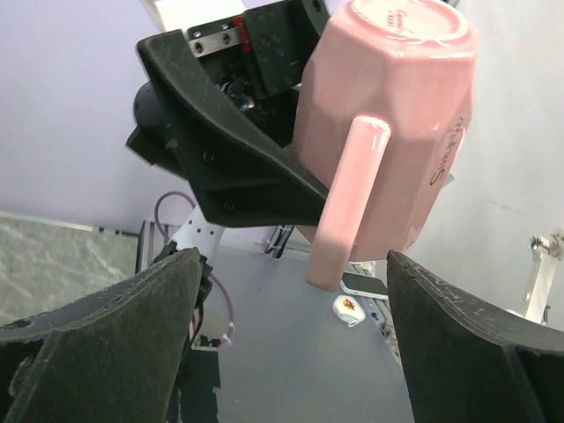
Prompt: From the middle of the image, which direction, right or left, should a sideways sweep go so that it reaches the border having never met the pink handle at column 369, row 134?
Response: Left

Prompt: To get the pink handle at column 369, row 134 out of the picture by the shortest sideways route, do I slide it right or left?
Response: Right

